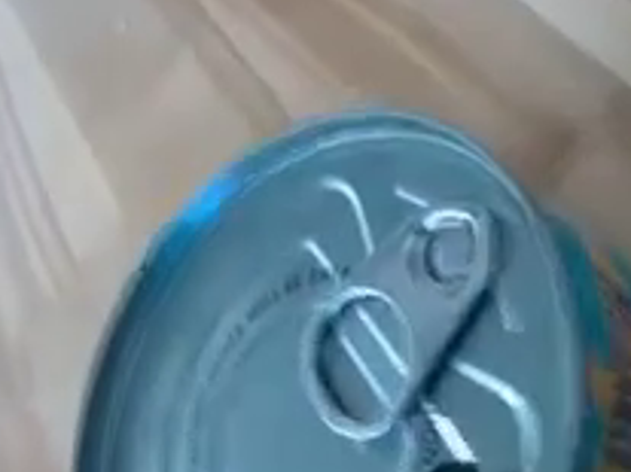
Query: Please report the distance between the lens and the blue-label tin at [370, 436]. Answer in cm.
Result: 11.3 cm
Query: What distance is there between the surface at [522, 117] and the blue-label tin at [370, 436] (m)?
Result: 0.061 m
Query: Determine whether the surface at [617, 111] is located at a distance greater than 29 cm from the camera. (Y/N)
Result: N
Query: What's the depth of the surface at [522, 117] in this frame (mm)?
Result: 150 mm
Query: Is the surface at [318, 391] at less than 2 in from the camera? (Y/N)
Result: N
